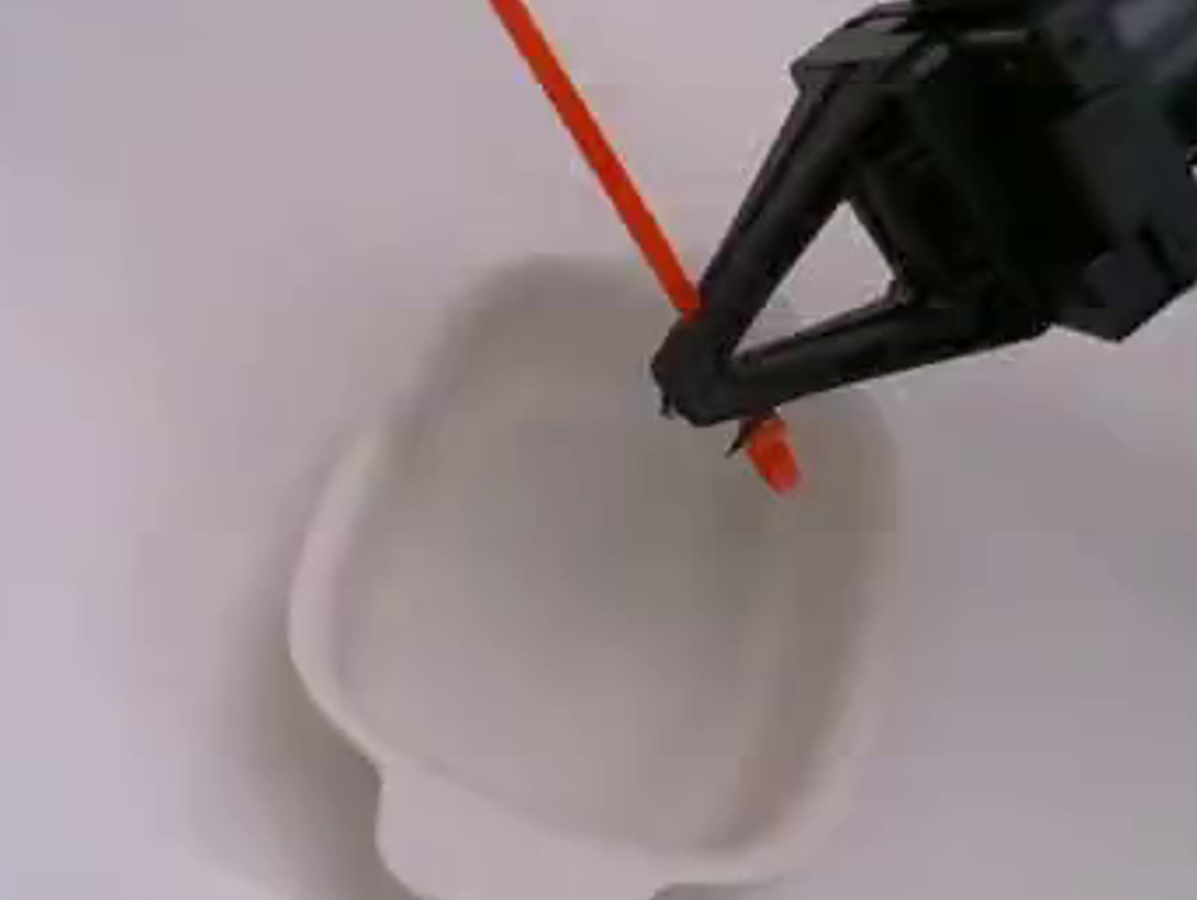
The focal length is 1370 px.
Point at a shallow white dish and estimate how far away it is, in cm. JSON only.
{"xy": [575, 632], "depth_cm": 38.1}
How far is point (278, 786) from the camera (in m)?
0.325
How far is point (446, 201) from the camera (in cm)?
49.8
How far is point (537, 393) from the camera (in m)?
0.431
